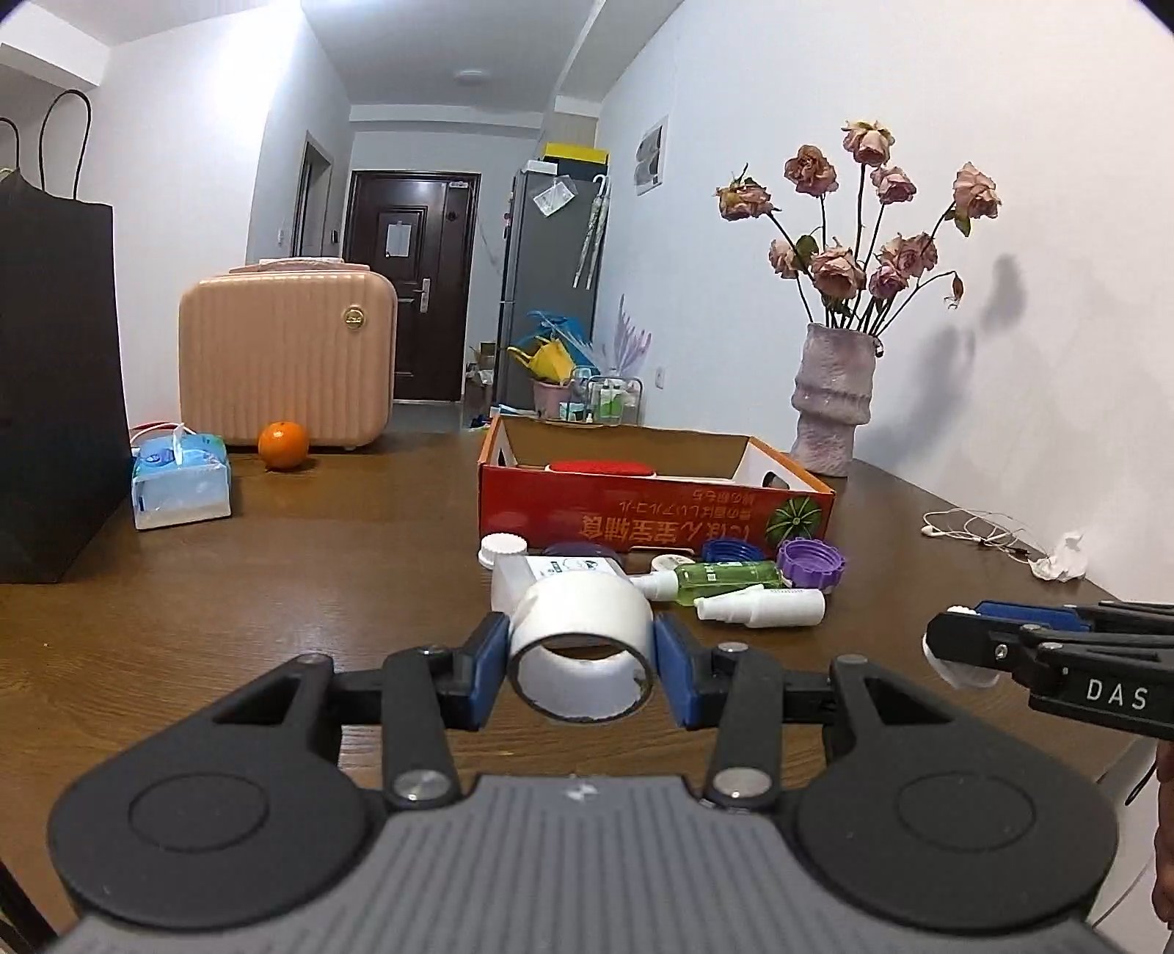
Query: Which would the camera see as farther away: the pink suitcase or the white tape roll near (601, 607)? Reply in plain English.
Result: Of the pink suitcase and the white tape roll near (601, 607), the more remote from the camera is the pink suitcase.
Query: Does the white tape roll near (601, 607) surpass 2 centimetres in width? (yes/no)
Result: yes
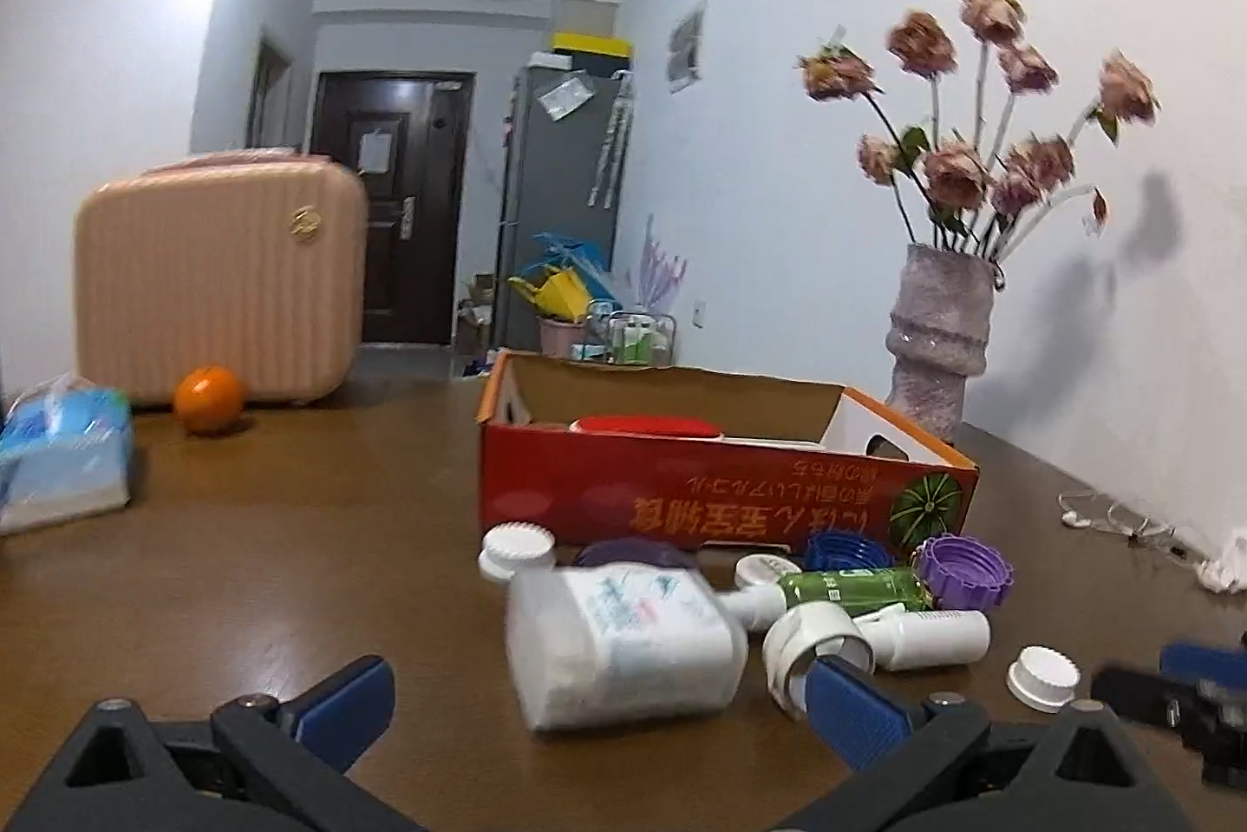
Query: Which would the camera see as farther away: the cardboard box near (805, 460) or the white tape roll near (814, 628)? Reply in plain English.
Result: Of the cardboard box near (805, 460) and the white tape roll near (814, 628), the more remote from the camera is the cardboard box.
